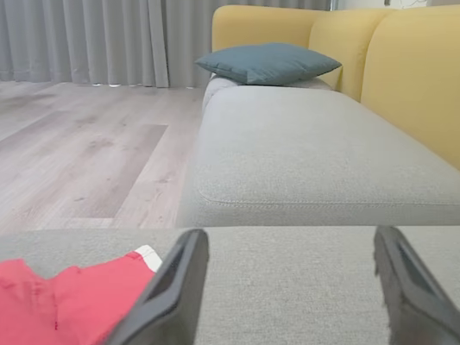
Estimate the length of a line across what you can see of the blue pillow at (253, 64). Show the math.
Actual span ≈ 63.7 cm
Opposite edges: (197, 64), (340, 64)
Span in pixels = 340 - 197 = 143 px
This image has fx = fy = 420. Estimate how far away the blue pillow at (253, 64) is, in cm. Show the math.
Distance from the camera = focal length * actual span / span in pixels = 420 * 63.7 / 143 = 187.1 cm
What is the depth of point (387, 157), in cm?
82.8
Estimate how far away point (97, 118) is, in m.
2.465
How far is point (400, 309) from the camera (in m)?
0.082
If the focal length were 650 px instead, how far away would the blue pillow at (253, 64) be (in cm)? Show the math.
Distance from the camera = focal length * actual span / span in pixels = 650 * 63.7 / 143 = 289.5 cm
